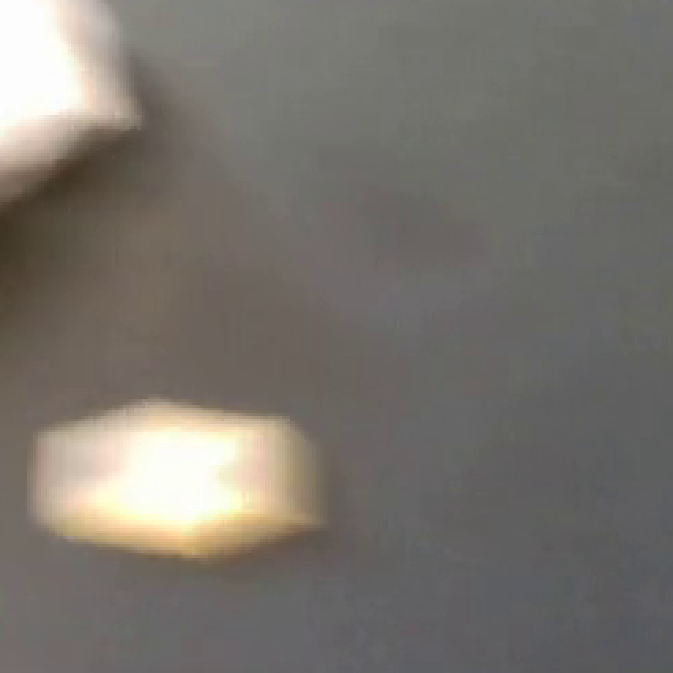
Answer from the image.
**Question:** check: width of the eraser < 2.5 centimeters?
**Answer:** no

